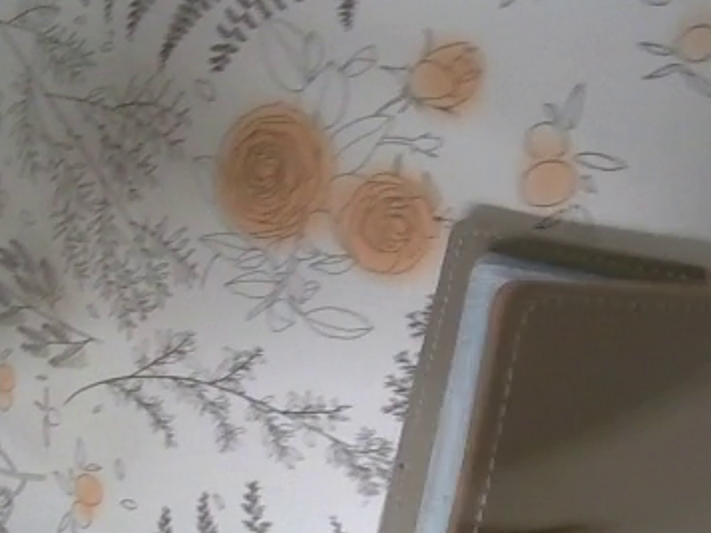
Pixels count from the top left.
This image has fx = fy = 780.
Which object has the greater depth, the surface at (x=415, y=239) or the surface at (x=152, y=245)?
a. the surface at (x=152, y=245)
b. the surface at (x=415, y=239)
=> a
Find which of the surface at (x=130, y=116) and the surface at (x=389, y=504) lies farther from the camera.
a. the surface at (x=130, y=116)
b. the surface at (x=389, y=504)
=> a
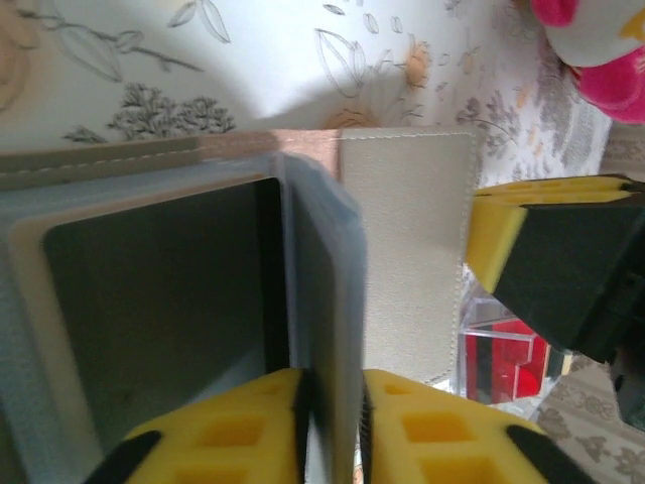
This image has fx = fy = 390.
Which object has the greater depth, the surface at (x=416, y=419) or the surface at (x=344, y=90)?
a. the surface at (x=344, y=90)
b. the surface at (x=416, y=419)
=> a
Find which of the surface at (x=407, y=120) and the surface at (x=566, y=133) lies farther from the camera.
a. the surface at (x=566, y=133)
b. the surface at (x=407, y=120)
=> a
